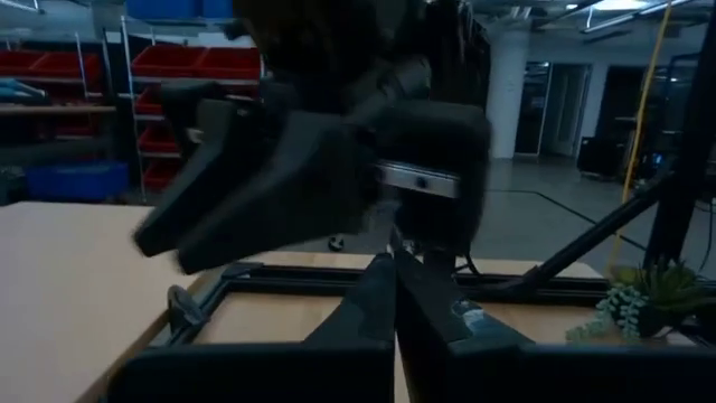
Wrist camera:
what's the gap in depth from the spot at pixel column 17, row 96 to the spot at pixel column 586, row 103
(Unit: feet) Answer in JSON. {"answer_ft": 7.6}
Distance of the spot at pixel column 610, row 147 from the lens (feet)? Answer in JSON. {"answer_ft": 16.0}
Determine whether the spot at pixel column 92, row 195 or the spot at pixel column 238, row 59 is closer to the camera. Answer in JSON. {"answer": "spot at pixel column 92, row 195"}
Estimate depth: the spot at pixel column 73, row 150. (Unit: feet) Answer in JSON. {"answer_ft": 10.2}
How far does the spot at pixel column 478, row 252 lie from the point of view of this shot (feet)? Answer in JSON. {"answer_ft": 9.1}
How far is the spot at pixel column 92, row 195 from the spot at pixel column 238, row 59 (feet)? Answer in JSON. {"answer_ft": 5.3}
